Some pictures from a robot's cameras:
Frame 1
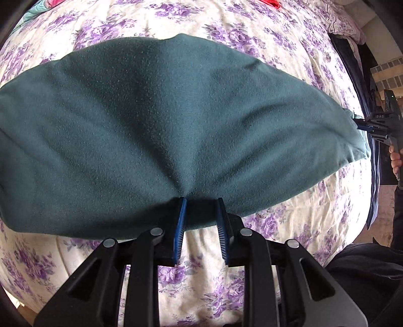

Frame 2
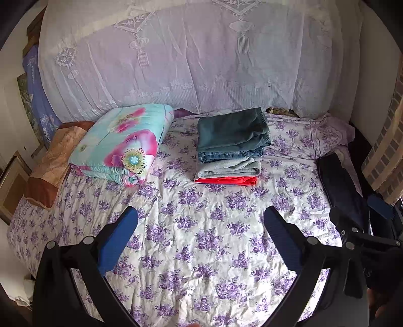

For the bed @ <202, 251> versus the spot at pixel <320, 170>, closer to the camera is the bed @ <202, 251>.
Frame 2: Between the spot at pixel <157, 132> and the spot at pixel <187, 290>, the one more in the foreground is the spot at pixel <187, 290>.
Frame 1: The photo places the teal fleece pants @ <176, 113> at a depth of 0.10 m.
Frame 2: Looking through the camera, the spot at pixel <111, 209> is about 0.48 m away.
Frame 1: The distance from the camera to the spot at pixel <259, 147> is 0.12 m.
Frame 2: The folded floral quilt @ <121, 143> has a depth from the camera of 0.56 m.
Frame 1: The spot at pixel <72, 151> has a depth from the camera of 0.08 m.
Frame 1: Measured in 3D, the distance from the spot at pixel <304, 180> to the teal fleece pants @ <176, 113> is 0.14 m.
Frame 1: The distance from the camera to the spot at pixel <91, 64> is 0.08 m.
